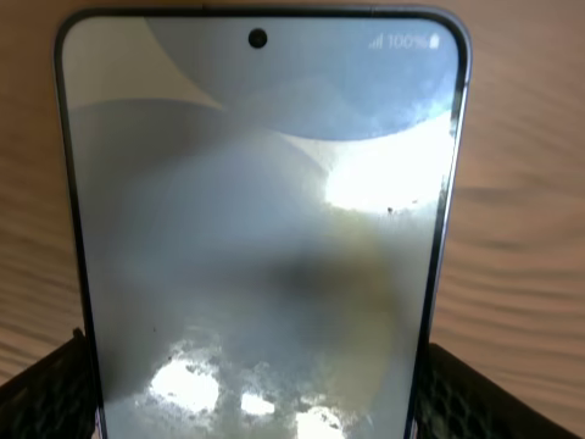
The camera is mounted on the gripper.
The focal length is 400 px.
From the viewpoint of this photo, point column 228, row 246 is 78 millimeters away.
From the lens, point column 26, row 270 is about 133 millimeters away.
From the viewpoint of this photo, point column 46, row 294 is 137 millimeters away.
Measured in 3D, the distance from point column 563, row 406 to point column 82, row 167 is 201 millimeters.
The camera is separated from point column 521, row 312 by 153 millimeters.
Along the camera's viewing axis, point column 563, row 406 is 171 millimeters out.
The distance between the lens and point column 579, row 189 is 138 millimeters.
